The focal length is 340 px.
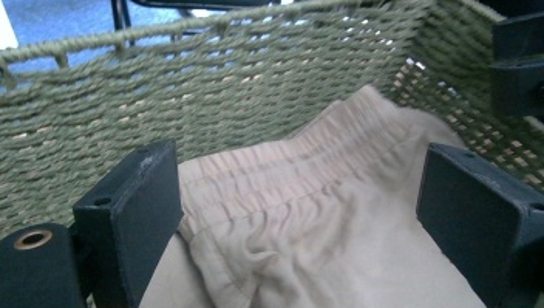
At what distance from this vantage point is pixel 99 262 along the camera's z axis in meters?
0.067

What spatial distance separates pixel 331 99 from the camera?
1.038 ft

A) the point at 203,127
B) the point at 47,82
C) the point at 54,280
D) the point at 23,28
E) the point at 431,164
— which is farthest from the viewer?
the point at 23,28

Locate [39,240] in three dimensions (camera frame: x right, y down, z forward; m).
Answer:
(-0.045, 0.017, 0.064)

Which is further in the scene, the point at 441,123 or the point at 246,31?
the point at 441,123

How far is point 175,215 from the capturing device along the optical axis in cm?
9.4

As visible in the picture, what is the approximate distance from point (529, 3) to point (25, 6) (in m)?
1.779

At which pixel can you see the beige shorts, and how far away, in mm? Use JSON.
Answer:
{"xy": [305, 251], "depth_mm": 212}

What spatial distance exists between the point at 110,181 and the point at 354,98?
20.3 cm

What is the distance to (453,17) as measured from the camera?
0.932ft

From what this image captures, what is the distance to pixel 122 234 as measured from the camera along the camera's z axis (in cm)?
6.7

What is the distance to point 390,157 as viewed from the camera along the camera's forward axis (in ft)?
0.804

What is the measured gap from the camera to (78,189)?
20.9cm

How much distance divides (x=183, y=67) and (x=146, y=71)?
0.83 inches

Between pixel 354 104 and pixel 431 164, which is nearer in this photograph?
pixel 431 164

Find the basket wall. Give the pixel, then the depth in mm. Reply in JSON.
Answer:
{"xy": [173, 98], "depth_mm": 203}

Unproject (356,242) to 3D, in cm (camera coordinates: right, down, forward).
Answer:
(5.5, 5.8, 22.0)

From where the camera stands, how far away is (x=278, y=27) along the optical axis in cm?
21.2

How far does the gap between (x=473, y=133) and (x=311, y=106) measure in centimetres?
14.9
